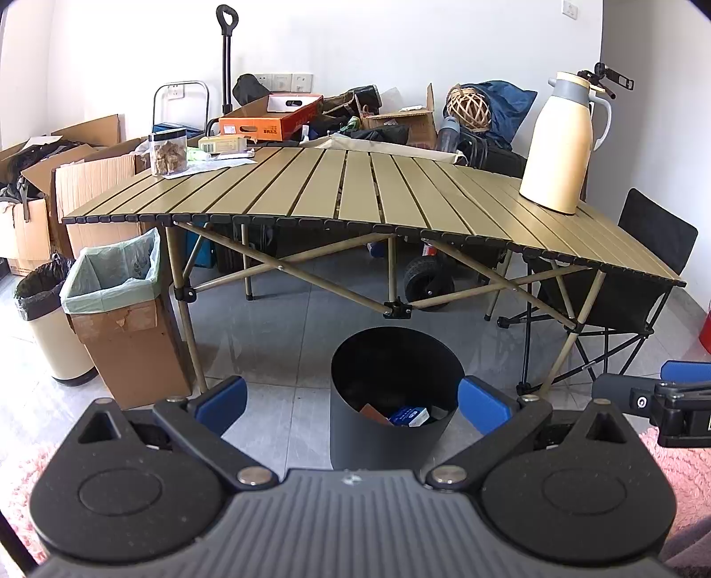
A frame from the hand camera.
Input: what depth is the spot at pixel x=557, y=404 at
I need it in centimetres.
Output: 78.4 centimeters.
Input: Going by depth from the camera, is the spot at pixel x=464, y=28 the nearer one relative to the spot at pixel x=82, y=257?
Output: No.
Input: Depth to the spot at pixel x=280, y=292, please. I need it in centimetres.
Output: 112.4 centimeters.
